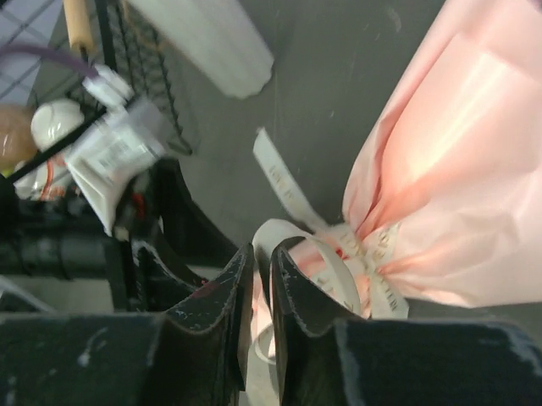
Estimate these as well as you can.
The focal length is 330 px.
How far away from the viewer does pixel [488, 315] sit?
around 11.6 in

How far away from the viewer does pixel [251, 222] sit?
around 16.1 in

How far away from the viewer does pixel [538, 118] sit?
around 9.4 in

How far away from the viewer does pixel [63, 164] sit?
around 19.4 in

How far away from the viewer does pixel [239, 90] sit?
around 17.0 in

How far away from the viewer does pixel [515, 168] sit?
around 9.4 in

